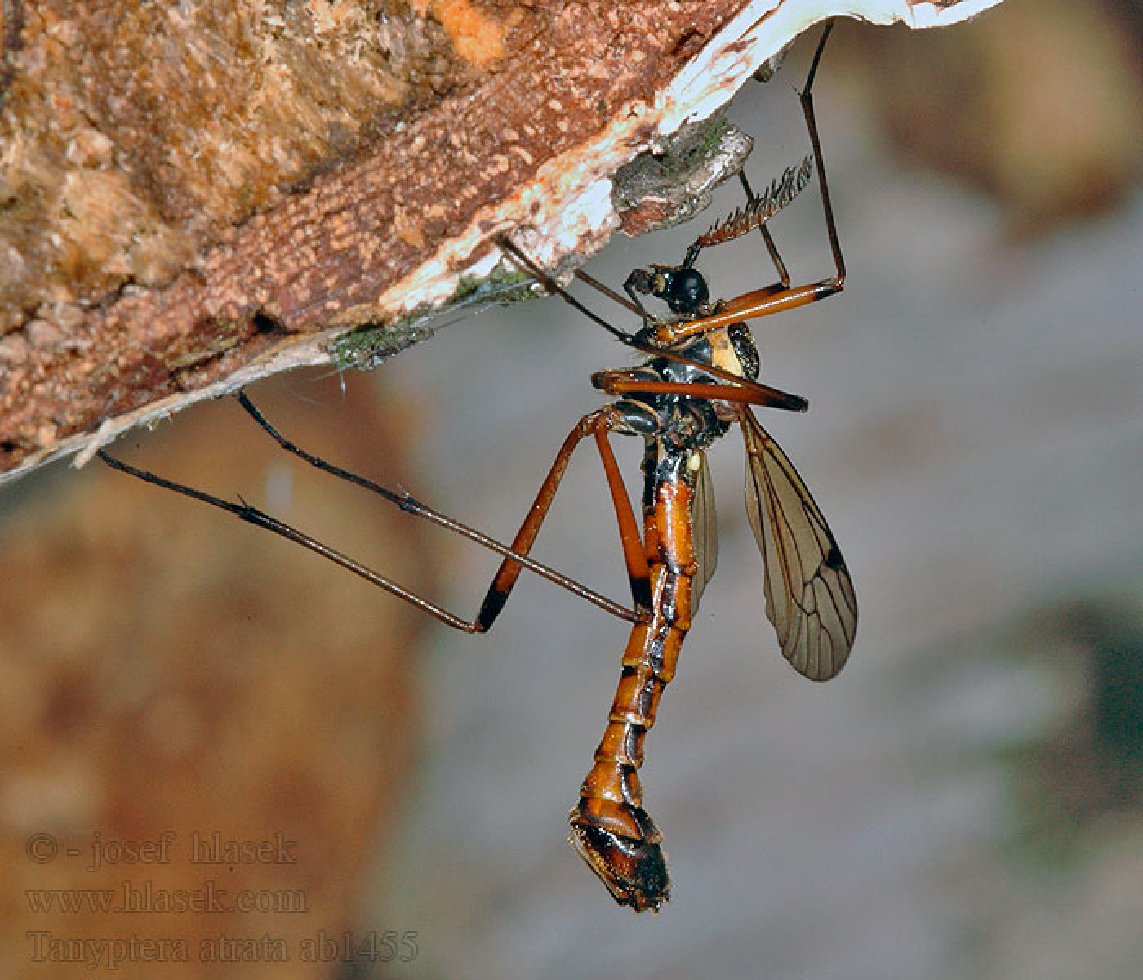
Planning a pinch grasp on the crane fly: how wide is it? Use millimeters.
21 mm
